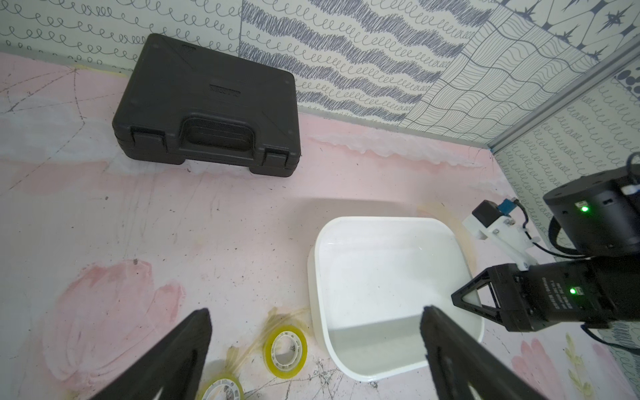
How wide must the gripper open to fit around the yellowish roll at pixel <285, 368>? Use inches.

Approx. 1.9 inches.

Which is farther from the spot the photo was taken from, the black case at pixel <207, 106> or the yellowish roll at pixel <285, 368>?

The black case.

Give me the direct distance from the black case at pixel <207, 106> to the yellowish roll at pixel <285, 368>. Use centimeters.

Approx. 32.3 centimeters.

